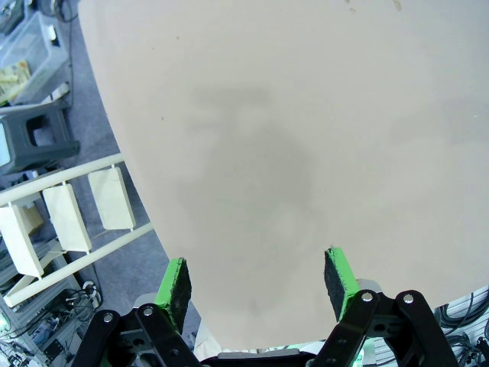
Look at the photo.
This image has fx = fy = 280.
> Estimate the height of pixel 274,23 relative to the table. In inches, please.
Approximately 0.0 inches.
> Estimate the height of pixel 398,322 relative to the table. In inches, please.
Approximately 8.5 inches.
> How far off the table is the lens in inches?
Approximately 11.5 inches.
